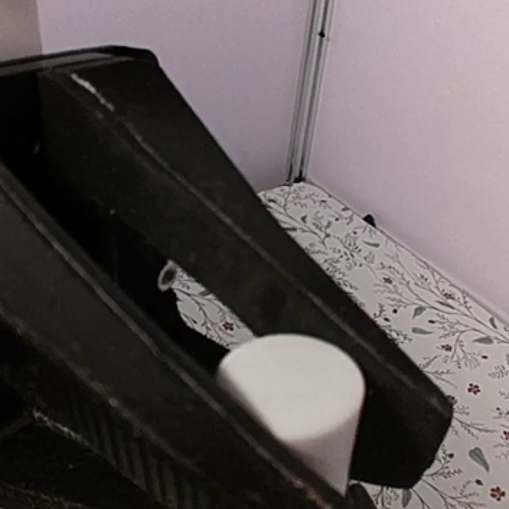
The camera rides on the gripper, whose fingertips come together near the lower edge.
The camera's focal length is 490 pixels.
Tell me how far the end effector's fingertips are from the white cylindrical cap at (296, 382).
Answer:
around 6.1 centimetres
